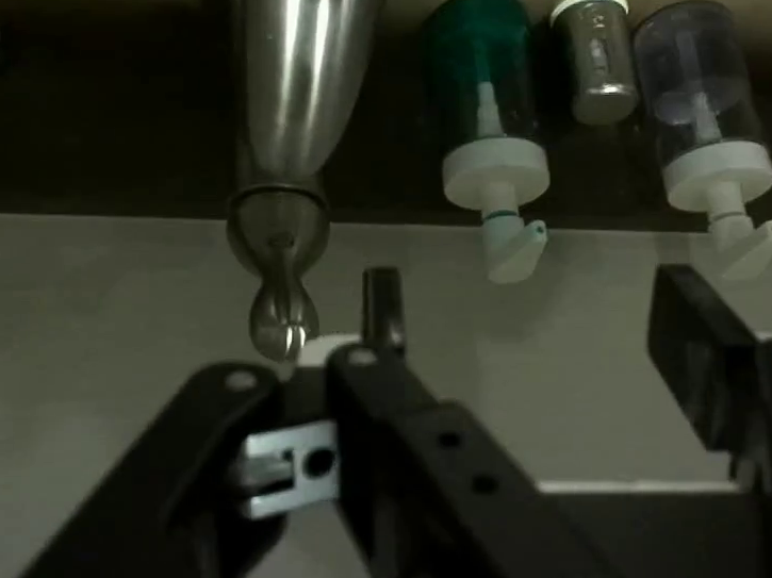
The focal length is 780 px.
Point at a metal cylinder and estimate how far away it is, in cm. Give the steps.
Location: (600, 62)
Endpoints: (568, 60), (630, 53)
Size in the image = sqrt((630 - 568)^2 + (60 - 53)^2) = 62 px
True size ≈ 3.5 cm
Depth = focal length * true size / size in the image = 780 * 3.5 / 62 = 44.0 cm
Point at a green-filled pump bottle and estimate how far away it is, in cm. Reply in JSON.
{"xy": [477, 39], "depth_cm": 46.3}
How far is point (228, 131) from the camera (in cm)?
49.6
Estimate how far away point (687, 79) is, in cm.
47.3
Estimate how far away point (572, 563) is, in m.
0.073
